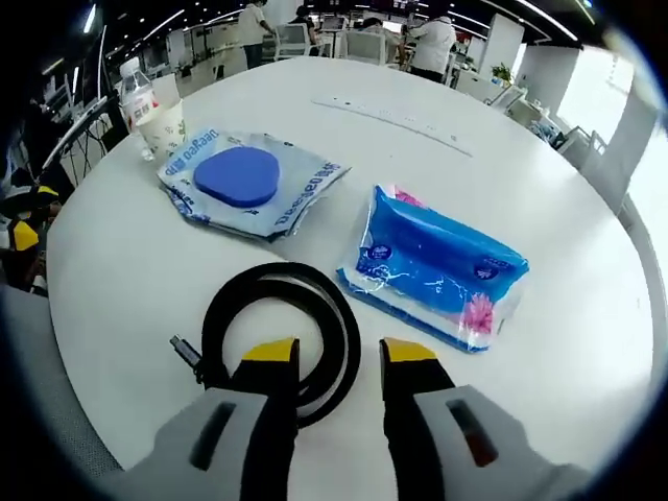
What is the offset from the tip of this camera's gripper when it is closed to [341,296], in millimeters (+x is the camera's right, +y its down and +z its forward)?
(-9, -22, 15)

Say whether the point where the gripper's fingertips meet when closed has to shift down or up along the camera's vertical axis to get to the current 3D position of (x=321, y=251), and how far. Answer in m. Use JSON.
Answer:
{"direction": "up", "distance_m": 0.052}

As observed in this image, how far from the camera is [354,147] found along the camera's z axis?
0.256 meters

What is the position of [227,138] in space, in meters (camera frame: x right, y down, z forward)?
(-0.143, -0.140, 0.236)

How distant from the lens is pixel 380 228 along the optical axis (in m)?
0.152

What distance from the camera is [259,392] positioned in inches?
2.50

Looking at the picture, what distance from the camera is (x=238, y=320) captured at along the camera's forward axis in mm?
134

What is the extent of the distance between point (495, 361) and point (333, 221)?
0.587ft

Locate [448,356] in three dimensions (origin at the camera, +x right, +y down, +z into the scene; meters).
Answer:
(0.077, 0.077, 0.126)

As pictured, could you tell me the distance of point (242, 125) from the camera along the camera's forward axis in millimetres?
285

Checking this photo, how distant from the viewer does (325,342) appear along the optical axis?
0.128m

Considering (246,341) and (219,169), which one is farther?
(219,169)

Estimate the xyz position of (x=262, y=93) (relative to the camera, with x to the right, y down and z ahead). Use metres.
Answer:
(-0.165, -0.337, 0.380)

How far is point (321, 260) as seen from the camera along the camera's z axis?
0.165 meters

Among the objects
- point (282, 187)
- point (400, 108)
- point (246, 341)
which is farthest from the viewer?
point (400, 108)

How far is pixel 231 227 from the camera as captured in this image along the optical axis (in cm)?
16.8

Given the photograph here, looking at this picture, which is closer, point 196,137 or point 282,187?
point 282,187

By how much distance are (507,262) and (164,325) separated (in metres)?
0.258

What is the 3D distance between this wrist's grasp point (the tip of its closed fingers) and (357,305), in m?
0.025

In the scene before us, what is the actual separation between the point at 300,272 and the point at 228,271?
0.189ft

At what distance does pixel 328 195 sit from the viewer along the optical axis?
20.3cm

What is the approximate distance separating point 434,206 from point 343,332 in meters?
0.153

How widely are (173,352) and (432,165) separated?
12.95 inches

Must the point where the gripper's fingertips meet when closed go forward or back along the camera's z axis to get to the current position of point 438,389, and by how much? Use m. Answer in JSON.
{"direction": "back", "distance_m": 0.069}

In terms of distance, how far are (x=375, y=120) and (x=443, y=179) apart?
0.157m

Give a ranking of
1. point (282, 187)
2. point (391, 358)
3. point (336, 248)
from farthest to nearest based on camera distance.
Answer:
point (282, 187) → point (336, 248) → point (391, 358)
